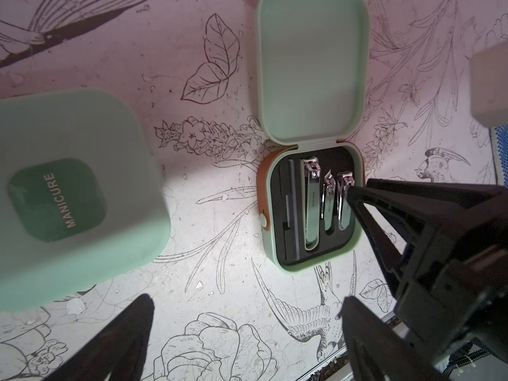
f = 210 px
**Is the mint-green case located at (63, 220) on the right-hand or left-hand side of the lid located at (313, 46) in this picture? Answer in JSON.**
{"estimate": "left"}

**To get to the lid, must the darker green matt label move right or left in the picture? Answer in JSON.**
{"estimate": "right"}

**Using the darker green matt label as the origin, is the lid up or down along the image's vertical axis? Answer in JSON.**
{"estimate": "up"}

